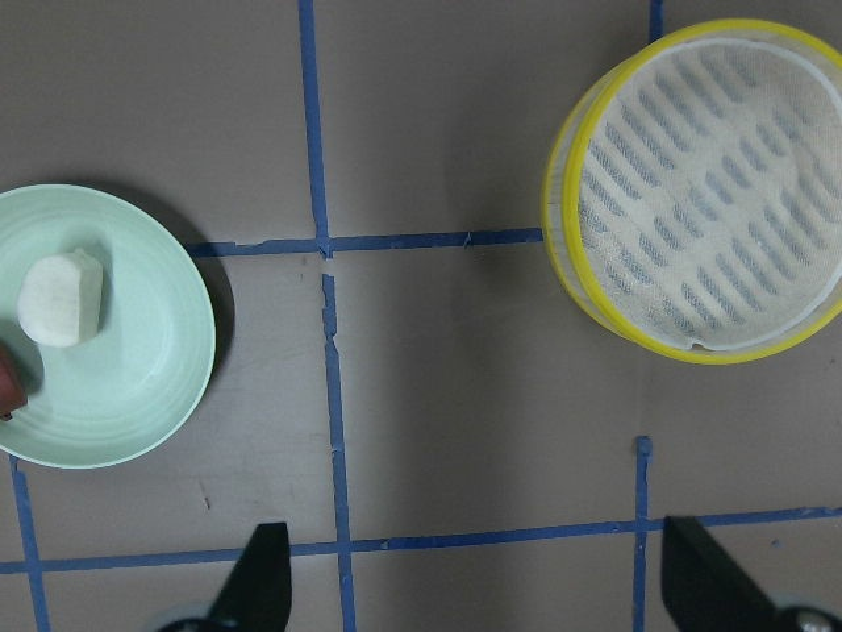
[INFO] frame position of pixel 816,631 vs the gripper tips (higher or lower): lower
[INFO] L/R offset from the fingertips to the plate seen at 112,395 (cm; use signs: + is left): 24.7
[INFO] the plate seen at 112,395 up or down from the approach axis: down
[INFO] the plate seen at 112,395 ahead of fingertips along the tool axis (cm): 28.9
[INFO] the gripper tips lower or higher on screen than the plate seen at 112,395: lower
